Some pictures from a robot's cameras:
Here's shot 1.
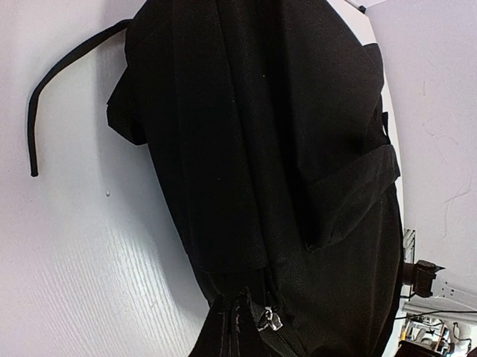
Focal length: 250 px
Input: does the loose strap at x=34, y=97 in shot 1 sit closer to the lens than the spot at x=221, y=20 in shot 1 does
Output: No
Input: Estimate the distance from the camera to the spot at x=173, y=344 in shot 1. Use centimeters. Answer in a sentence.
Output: The range from the camera to the spot at x=173, y=344 in shot 1 is 22.9 cm.
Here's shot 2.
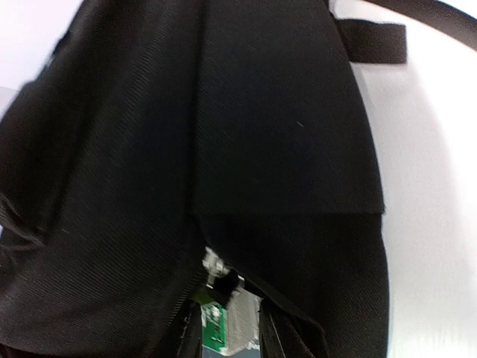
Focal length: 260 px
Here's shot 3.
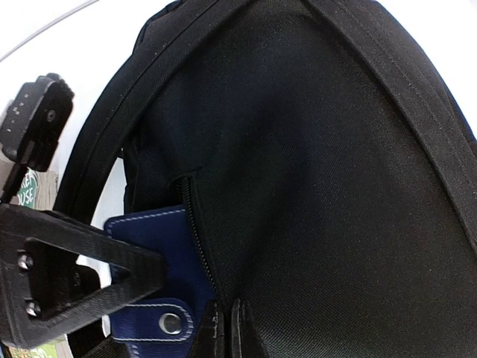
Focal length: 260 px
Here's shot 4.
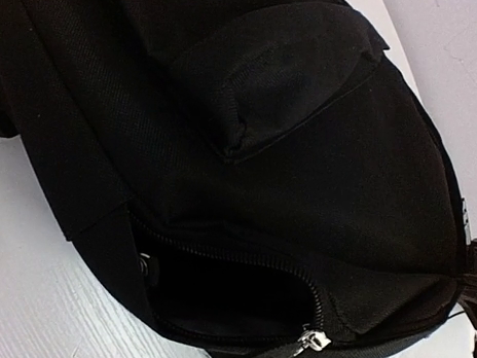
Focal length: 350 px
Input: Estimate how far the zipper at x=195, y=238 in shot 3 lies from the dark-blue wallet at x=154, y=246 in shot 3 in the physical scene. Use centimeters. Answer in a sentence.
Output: A straight line from the dark-blue wallet at x=154, y=246 in shot 3 to the zipper at x=195, y=238 in shot 3 would be 2.1 cm long.
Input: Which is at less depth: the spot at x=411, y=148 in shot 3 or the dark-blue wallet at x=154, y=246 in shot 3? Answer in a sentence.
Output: Between the spot at x=411, y=148 in shot 3 and the dark-blue wallet at x=154, y=246 in shot 3, the one closer to the camera is the dark-blue wallet at x=154, y=246 in shot 3.
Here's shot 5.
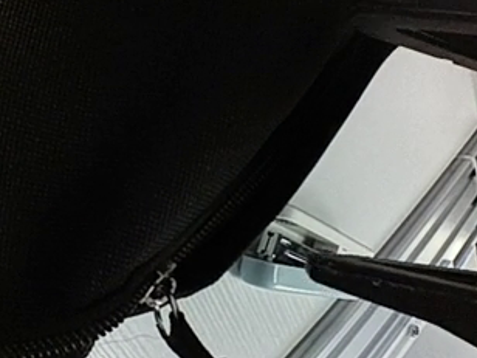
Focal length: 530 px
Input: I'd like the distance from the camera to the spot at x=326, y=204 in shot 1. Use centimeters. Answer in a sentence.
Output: Seen from the camera, the spot at x=326, y=204 in shot 1 lies at a depth of 14.5 cm.
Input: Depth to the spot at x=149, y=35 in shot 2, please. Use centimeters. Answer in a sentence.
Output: The spot at x=149, y=35 in shot 2 is at a depth of 11.0 cm.
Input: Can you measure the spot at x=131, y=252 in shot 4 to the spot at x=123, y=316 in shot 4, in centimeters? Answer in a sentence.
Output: The segment joining the spot at x=131, y=252 in shot 4 and the spot at x=123, y=316 in shot 4 has a length of 16.0 cm.
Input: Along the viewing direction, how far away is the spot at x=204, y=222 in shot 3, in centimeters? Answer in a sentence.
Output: From where the picture was taken, the spot at x=204, y=222 in shot 3 is about 12.5 cm away.
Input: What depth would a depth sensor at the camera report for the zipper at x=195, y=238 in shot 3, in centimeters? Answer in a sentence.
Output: The zipper at x=195, y=238 in shot 3 is at a depth of 12.1 cm.
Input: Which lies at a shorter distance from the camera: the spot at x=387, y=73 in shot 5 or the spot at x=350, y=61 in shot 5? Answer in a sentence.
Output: Looking at the spot at x=387, y=73 in shot 5 and the spot at x=350, y=61 in shot 5, the camera sits closer to the spot at x=350, y=61 in shot 5.
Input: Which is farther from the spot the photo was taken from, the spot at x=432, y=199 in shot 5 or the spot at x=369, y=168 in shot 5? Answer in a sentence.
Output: Of the spot at x=432, y=199 in shot 5 and the spot at x=369, y=168 in shot 5, the one sitting further away is the spot at x=432, y=199 in shot 5.
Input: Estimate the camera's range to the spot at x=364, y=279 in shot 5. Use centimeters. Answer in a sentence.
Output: From the lens, the spot at x=364, y=279 in shot 5 is about 13.3 cm away.
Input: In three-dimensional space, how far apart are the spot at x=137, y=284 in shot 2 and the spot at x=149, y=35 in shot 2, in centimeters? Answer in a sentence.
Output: The direct distance between the spot at x=137, y=284 in shot 2 and the spot at x=149, y=35 in shot 2 works out to 11.7 cm.
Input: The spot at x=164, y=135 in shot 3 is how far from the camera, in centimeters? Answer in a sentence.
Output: The distance between the lens and the spot at x=164, y=135 in shot 3 is 14.5 cm.
